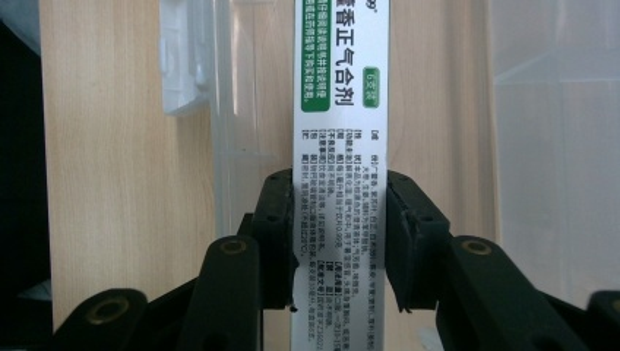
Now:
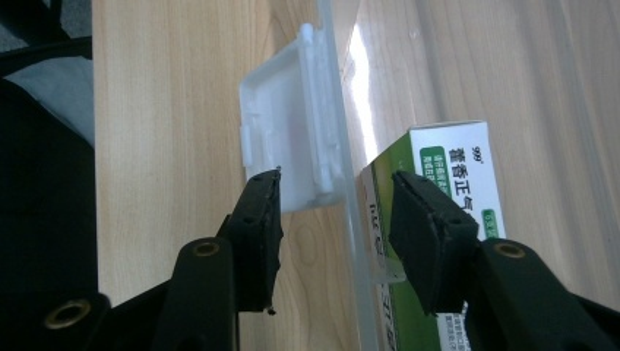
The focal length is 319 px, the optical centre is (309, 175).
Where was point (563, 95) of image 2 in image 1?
[471, 42]
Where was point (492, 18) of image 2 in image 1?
out of view
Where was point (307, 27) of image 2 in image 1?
out of view
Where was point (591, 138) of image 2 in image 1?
[488, 82]
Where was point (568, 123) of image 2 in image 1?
[471, 67]
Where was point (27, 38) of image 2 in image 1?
out of view
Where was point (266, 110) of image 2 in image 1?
[181, 25]
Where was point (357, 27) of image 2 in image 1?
out of view
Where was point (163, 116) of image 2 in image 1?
[105, 32]
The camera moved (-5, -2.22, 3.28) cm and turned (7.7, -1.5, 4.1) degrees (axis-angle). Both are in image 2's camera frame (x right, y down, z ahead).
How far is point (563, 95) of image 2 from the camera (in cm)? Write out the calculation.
Same point in image 1: (471, 42)
Lens distortion: small
With the camera's turn undone = (471, 42) rotated by (-7.7, 1.5, -4.1) degrees = (465, 78)
Parallax in x = 465 − 563 = -98 px
Pixels from centre = 465 − 309 = 156 px
Depth = (focal length × move right − pixels from centre × move ahead) / parallax = (319 × (-5) − 156 × 3.28) / (-98) = (-1595 − 511.68) / (-98) = -2106.68 / (-98) = 21.5 cm
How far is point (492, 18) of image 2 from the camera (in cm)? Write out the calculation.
Same point in image 1: out of view, so can't triangulate
Depth ≈ 22.2 cm
